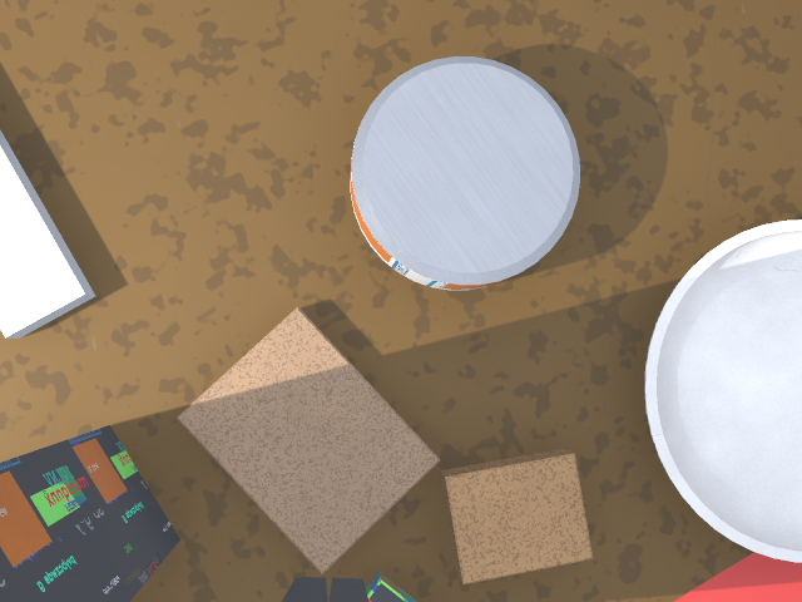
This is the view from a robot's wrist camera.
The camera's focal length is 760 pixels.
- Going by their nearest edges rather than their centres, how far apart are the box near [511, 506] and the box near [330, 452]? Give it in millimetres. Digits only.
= 5
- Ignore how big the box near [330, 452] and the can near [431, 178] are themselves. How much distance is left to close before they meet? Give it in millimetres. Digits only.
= 37
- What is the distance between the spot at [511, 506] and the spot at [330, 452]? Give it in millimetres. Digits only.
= 72
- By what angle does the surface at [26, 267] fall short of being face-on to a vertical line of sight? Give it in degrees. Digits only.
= 0
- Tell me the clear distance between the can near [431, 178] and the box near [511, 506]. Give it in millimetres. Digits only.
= 69
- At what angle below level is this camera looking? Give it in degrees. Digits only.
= 84
